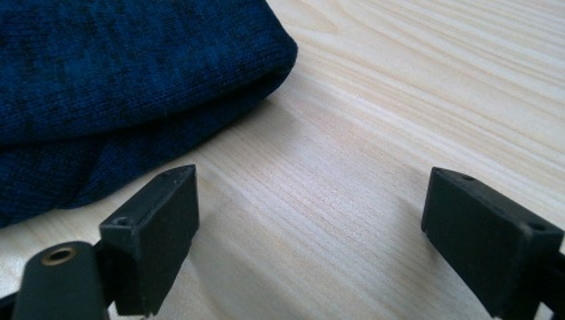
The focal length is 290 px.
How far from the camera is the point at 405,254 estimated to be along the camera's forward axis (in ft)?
0.34

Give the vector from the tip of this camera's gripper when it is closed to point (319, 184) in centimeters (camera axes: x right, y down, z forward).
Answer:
(0.6, 0.3, 0.2)

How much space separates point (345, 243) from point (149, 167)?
8.1 centimetres

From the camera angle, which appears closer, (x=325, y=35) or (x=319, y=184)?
(x=319, y=184)

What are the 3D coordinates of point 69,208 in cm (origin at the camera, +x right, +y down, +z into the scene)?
(-8.0, 1.9, 10.9)

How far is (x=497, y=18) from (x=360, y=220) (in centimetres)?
14.8

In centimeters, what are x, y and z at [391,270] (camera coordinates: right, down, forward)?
(3.8, 3.8, 9.9)

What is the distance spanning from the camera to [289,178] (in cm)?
11.5

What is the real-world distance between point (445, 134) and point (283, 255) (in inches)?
3.43

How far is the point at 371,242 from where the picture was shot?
0.10m

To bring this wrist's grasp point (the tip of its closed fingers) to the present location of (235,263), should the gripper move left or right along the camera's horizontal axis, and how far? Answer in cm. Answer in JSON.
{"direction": "left", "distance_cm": 2.5}

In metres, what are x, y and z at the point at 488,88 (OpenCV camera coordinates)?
(0.099, -0.034, 0.138)

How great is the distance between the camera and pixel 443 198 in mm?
80

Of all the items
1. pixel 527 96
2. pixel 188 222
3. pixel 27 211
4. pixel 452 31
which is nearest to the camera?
pixel 188 222

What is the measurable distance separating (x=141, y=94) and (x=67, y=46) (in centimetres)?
3.3

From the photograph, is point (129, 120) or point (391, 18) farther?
point (391, 18)

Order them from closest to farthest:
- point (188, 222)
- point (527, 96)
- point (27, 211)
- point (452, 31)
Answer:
point (188, 222) → point (27, 211) → point (527, 96) → point (452, 31)

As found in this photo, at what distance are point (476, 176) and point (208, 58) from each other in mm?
116

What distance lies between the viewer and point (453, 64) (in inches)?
5.70

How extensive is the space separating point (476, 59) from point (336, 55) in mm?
71

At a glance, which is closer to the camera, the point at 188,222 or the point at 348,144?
the point at 188,222

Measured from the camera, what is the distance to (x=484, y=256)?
0.07 m

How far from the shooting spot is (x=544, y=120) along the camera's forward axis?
12.9 cm

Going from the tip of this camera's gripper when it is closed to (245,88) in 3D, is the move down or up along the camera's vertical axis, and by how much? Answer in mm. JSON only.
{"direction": "up", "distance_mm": 37}

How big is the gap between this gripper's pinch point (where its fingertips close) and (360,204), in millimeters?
24

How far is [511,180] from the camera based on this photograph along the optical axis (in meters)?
0.12

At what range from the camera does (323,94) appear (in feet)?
0.44
